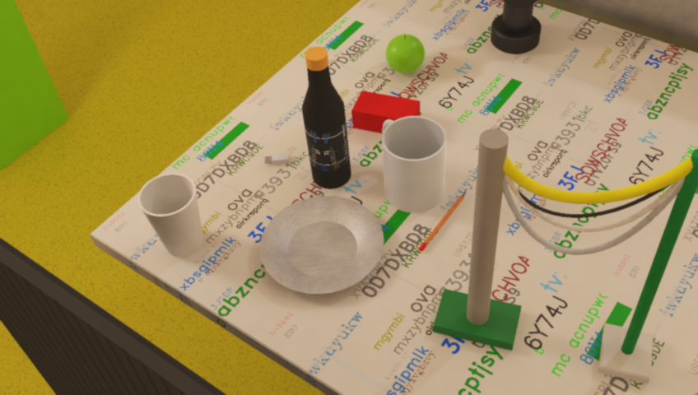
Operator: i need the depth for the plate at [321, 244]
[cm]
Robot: 108.6 centimeters
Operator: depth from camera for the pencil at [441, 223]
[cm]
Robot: 109.2 centimeters
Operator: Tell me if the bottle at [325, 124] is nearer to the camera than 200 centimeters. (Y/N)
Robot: Y
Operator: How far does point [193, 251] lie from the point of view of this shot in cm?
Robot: 109.2 centimeters
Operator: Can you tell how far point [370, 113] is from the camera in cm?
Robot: 120.9 centimeters
